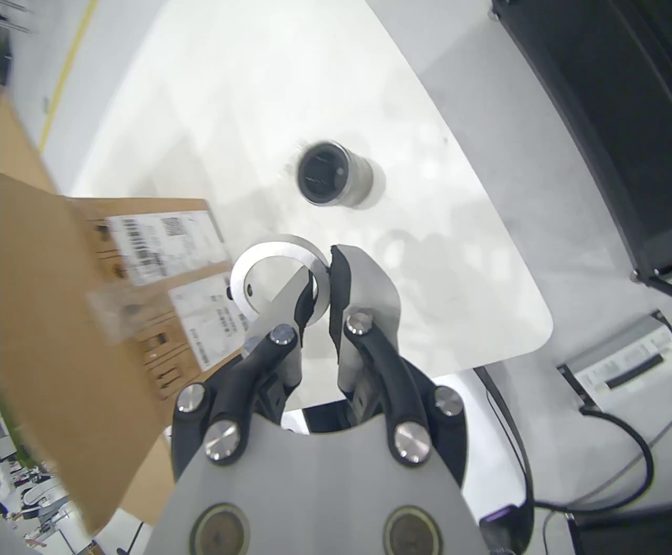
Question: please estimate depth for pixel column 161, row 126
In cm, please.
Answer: 36.9

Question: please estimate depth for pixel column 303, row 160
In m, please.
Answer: 0.208

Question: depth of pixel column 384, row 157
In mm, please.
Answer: 240

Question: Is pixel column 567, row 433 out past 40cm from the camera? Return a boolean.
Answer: True

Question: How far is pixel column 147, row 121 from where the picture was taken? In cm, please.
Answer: 38.1

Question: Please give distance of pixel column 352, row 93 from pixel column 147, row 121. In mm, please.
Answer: 341

